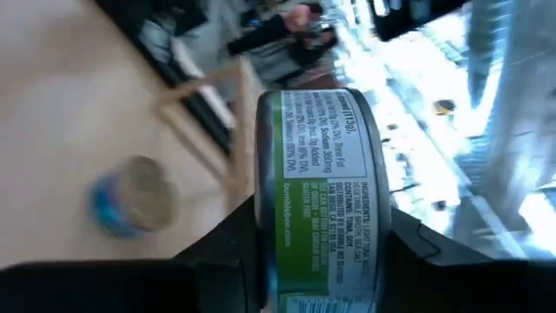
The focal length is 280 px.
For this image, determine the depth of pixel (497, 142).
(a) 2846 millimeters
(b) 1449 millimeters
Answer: a
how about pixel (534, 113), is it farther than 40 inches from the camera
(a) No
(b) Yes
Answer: b
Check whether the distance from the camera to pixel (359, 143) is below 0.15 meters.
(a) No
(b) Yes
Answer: b
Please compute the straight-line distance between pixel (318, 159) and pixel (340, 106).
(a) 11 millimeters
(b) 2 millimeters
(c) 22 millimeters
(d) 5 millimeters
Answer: c
